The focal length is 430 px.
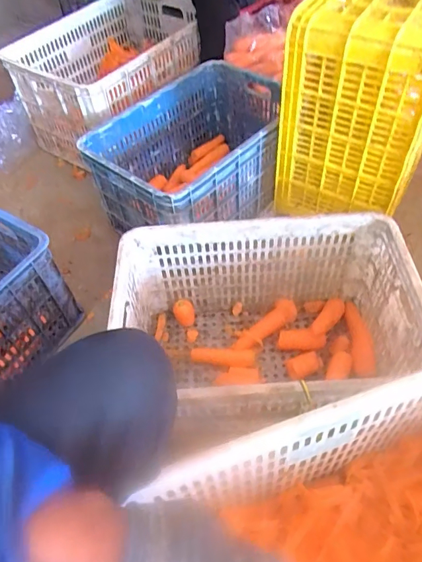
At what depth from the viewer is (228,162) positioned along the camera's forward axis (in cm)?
100.5

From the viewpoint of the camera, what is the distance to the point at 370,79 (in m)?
0.866

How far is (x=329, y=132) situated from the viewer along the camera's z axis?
1.001 meters

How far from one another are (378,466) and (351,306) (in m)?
0.372

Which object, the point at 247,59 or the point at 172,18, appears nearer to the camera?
the point at 247,59

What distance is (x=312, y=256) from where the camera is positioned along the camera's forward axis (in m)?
0.925

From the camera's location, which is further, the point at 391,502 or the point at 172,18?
the point at 172,18

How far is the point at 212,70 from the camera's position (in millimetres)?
1283

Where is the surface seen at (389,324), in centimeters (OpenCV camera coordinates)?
(35.0, 8.6, 84.7)

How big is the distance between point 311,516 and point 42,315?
664 mm

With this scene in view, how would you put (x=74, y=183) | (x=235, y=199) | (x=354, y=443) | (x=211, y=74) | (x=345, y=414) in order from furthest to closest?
1. (x=74, y=183)
2. (x=211, y=74)
3. (x=235, y=199)
4. (x=354, y=443)
5. (x=345, y=414)

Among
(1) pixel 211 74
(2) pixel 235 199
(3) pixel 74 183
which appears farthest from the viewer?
(3) pixel 74 183

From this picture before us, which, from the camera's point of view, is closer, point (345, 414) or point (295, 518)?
point (345, 414)

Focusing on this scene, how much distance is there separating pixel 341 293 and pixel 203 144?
68.8 centimetres

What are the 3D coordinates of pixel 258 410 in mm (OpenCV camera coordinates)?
(78, 213, 711)

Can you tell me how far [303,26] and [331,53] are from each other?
10.0 centimetres

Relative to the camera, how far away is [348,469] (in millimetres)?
765

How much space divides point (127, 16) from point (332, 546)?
1864mm

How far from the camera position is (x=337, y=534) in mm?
708

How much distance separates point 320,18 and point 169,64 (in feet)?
2.058

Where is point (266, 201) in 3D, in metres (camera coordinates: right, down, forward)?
(0.158, -0.226, 1.236)

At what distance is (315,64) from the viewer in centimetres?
91.4

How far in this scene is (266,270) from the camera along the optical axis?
3.120ft
